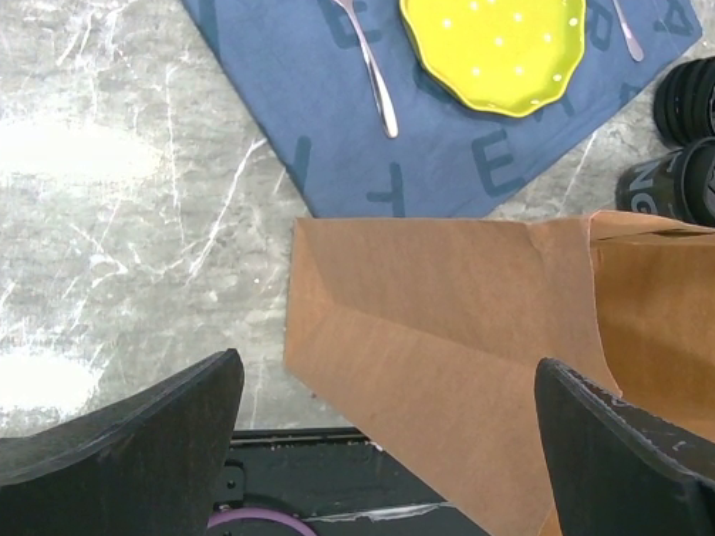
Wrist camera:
Q: In which direction, left or right, would the yellow plate near (493,23) travel across the frame if it were taken away from the middle?
A: Right.
Q: To remove the yellow plate near (493,23) from the shot by discarding one half, left or right, which half goes?
A: Right.
